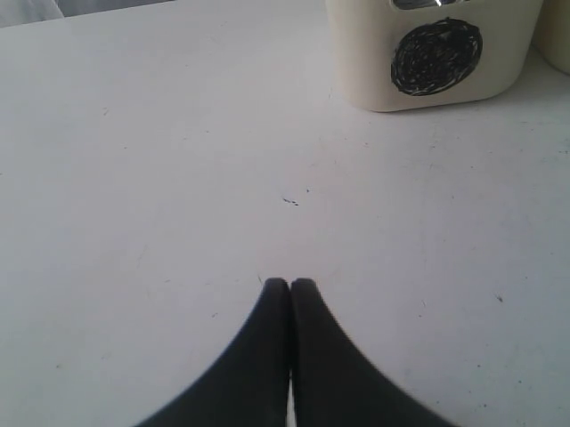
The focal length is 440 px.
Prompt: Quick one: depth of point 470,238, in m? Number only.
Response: 0.273

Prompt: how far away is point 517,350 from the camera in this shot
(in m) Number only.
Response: 0.221

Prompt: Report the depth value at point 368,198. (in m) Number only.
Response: 0.311

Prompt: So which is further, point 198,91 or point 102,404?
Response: point 198,91

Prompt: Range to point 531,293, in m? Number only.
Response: 0.242

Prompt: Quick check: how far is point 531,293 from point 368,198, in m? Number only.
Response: 0.114

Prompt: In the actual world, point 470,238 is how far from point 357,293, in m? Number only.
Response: 0.080

